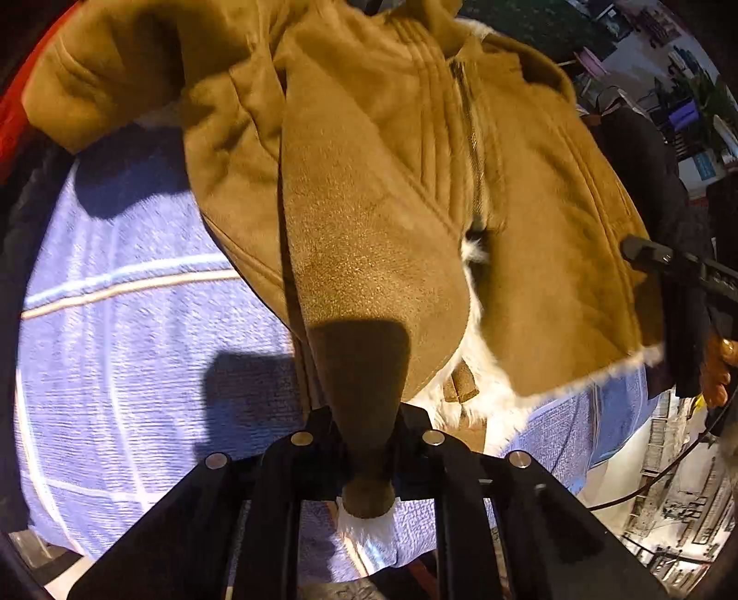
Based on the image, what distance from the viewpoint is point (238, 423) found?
0.173 m

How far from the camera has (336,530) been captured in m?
0.172

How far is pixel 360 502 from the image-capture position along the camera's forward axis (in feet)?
0.287

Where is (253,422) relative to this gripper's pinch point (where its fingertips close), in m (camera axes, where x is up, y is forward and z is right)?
(-0.045, 0.046, -0.081)

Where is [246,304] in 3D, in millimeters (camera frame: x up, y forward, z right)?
(4, 191, -88)

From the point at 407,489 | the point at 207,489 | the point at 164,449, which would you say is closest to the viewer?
the point at 207,489

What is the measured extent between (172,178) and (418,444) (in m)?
0.266

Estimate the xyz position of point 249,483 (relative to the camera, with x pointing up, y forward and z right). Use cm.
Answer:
(-5.2, 6.7, -3.6)

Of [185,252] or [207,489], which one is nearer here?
[207,489]

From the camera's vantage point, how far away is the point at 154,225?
0.174m

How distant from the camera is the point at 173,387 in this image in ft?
0.531

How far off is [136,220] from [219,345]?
13.7 cm

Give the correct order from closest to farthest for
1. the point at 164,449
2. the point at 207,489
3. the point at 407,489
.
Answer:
1. the point at 207,489
2. the point at 407,489
3. the point at 164,449

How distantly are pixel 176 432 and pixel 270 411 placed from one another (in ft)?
0.254

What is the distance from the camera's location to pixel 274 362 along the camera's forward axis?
0.619 ft

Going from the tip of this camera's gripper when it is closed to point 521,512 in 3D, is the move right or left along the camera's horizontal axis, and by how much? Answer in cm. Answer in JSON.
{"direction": "right", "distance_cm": 3.7}

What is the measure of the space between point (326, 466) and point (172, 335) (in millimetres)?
162

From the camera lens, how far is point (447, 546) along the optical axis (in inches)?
1.62

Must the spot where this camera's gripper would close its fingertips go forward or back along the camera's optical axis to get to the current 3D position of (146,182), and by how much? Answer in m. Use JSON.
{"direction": "forward", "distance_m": 0.043}

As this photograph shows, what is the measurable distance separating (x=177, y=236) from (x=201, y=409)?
134 mm

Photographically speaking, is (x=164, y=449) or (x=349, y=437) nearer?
(x=349, y=437)

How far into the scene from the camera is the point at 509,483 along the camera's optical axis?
0.059 m

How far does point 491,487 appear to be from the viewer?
0.063 meters

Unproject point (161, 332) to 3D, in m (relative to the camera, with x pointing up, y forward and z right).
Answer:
(-0.016, 0.166, -0.153)

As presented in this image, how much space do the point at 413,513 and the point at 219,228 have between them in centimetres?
26.0

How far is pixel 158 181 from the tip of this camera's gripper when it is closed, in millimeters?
244

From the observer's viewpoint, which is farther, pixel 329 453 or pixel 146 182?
pixel 146 182
